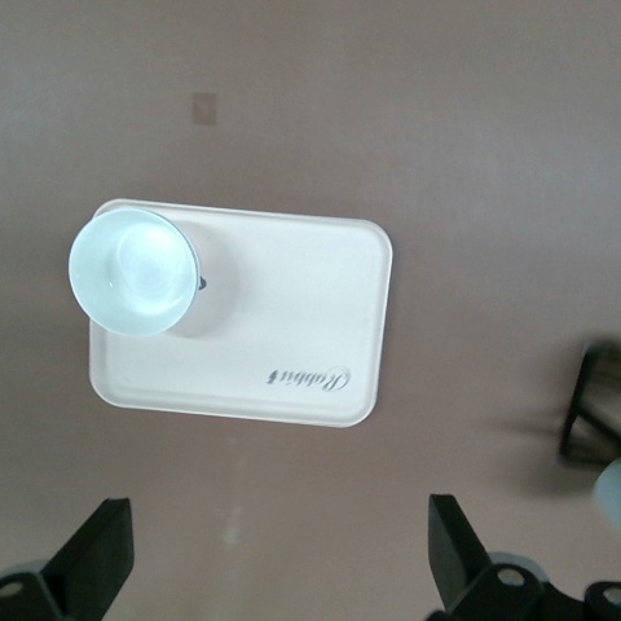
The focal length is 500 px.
**Would the gripper still be short of the tray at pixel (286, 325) after advancing 51 cm in the direction it points? True or false?**
false

**Up-down offset from the TCP line to the tray, per the wrist camera? (in cm) Round it. Number only. Count down as positive.**
-2

**If the hand keeps moving straight where it points, how far until the fingertips are level with the bowl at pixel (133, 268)? (in cm) Round it. Number only.**
35

**If you want to line up with the bowl, is it a left or a right move?**
left

